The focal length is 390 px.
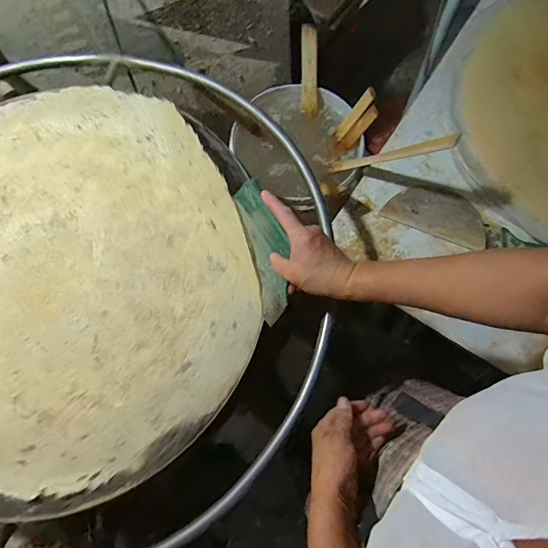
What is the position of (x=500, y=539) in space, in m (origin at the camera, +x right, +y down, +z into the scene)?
(0.128, 0.150, 0.220)

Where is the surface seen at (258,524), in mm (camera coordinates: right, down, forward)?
(-49, 793, 1252)

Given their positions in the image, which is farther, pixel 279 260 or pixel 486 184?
pixel 486 184

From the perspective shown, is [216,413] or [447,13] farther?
[447,13]

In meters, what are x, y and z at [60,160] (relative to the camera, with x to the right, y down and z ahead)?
(-0.343, -0.184, 0.637)

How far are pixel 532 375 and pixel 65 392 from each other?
542 mm

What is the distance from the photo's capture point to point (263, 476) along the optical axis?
1307 millimetres

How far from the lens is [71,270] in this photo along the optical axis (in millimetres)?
581

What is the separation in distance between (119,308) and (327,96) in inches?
25.05

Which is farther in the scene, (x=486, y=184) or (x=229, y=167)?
(x=486, y=184)

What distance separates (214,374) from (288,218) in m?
0.233

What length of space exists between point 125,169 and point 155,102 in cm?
12.3

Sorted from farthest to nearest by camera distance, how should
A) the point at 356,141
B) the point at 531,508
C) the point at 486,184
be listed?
the point at 356,141 > the point at 486,184 > the point at 531,508

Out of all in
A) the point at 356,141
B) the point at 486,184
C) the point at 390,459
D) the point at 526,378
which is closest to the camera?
the point at 526,378

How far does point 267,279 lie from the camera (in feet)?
1.739

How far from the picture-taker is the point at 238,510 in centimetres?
125.4

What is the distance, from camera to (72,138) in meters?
0.647

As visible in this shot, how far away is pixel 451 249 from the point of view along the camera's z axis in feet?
2.498

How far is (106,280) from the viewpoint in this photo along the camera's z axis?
0.573 meters

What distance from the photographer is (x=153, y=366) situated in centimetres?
54.2

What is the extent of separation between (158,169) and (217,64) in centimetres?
45.0

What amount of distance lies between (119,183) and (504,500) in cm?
60.8

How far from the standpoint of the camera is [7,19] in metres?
0.746
